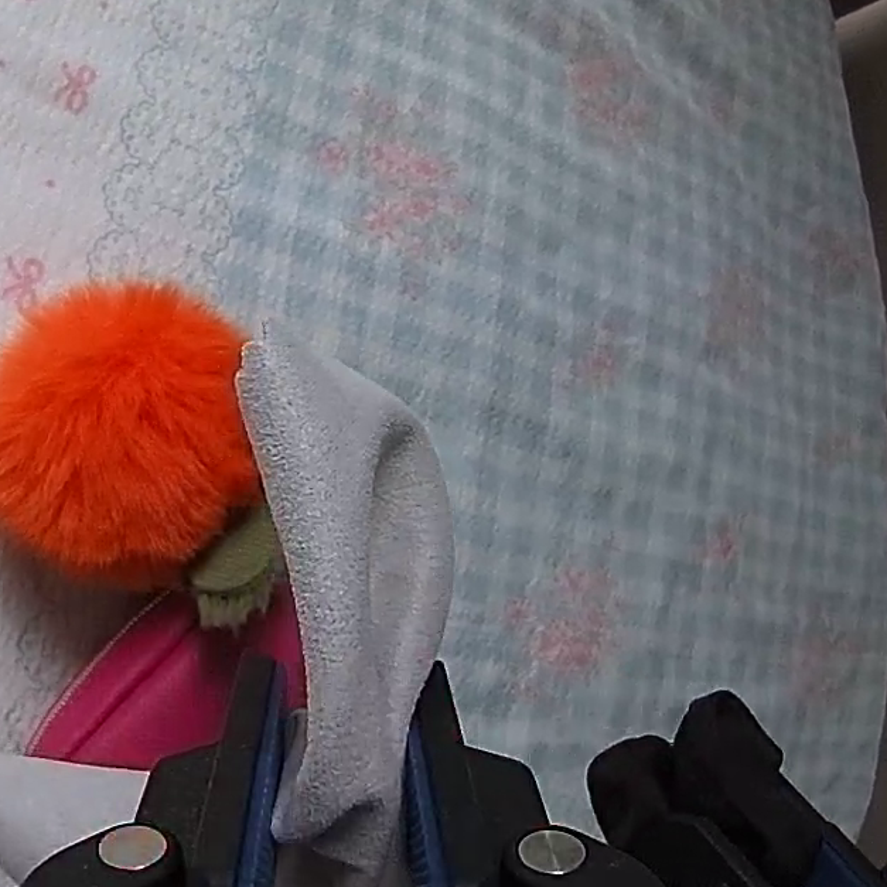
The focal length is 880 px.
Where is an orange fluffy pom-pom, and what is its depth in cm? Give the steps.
Position in the image: (111, 457)
Opposite edges: (41, 555), (206, 307)
Size in pixels = √((206 - 41)² + (555 - 307)²) = 298 px
Actual size ≈ 6.5 cm
Depth = focal length × actual size / size in pixels = 880 × 6.5 / 298 = 19.2 cm
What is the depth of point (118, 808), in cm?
12.0
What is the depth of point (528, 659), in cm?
28.5
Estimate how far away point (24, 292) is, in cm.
22.2
